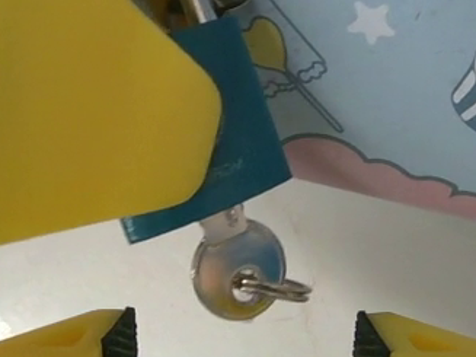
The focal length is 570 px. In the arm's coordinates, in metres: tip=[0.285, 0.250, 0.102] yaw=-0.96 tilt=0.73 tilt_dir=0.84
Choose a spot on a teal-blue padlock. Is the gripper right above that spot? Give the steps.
Teal-blue padlock: pixel (238, 131)
Spot straight below the gripper: (300, 307)
Gap right in the image ~ 0.003 m
Gap up in the image ~ 0.029 m
Image right, in the arm's axes = (cos(yaw), sin(yaw)) = (cos(-0.96), sin(-0.96)) = (0.574, -0.819)
Image up, in the arm's axes = (-sin(yaw), cos(yaw)) = (0.819, 0.574)
Move = gap right * image right + gap up * image up = 0.003 * (0.574, -0.819) + 0.029 * (0.819, 0.574) = (0.025, 0.014) m
Target = tip + move = (0.285, 0.250) + (0.025, 0.014) = (0.310, 0.264) m
Distance to move = sqrt(0.025**2 + 0.014**2) = 0.029 m
Lined up (within 0.02 m)? 0.029 >= 0.02, so no
